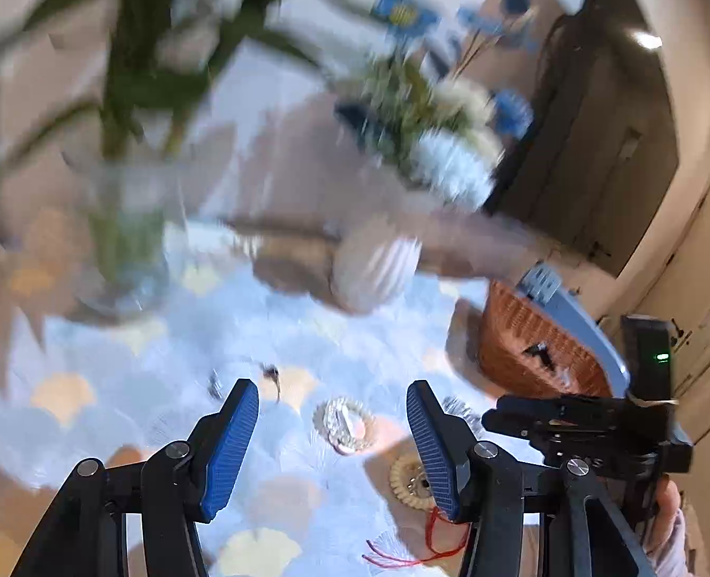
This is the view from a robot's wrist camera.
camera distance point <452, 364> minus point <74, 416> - 23.0 cm
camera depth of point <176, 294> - 28.9 cm
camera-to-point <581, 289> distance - 110.8 cm
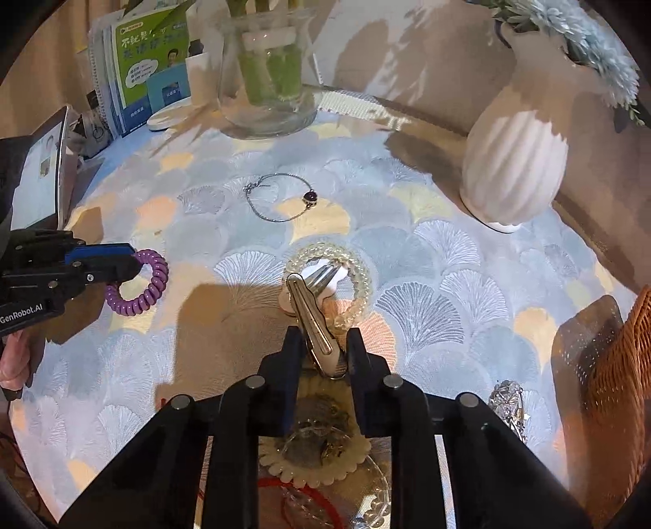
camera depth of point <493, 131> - 13.2 cm
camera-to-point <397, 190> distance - 20.4 cm
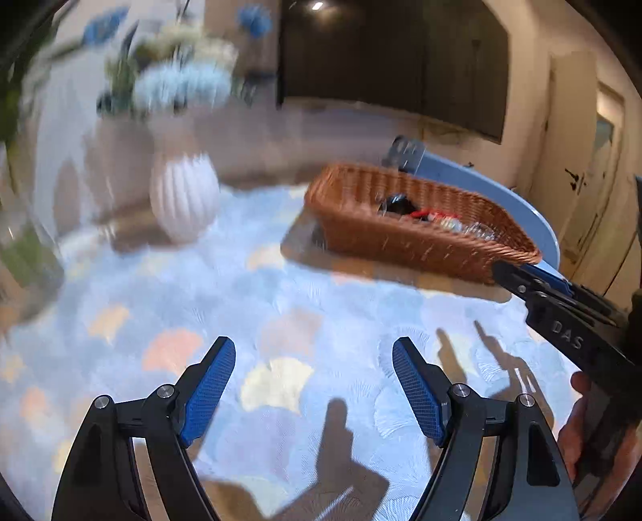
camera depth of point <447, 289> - 24.6 cm
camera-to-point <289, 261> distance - 26.9 cm
